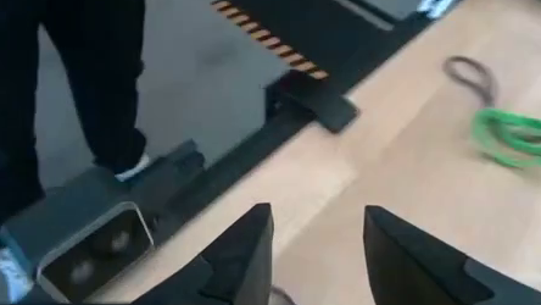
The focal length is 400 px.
In this image, the depth of the spot at pixel (204, 284) is roughly 6.3 cm.
As for the spot at pixel (442, 133) and the spot at pixel (357, 249), the farther away is the spot at pixel (442, 133).
The spot at pixel (442, 133) and the spot at pixel (357, 249) are 10.6 cm apart.
Comparing the spot at pixel (62, 129) with the spot at pixel (266, 0), the nearer to the camera is the spot at pixel (62, 129).
From the lens, the spot at pixel (394, 269) is about 8.3 cm away.
From the spot at pixel (62, 129) to the spot at pixel (394, 269) it is 129.8 cm.
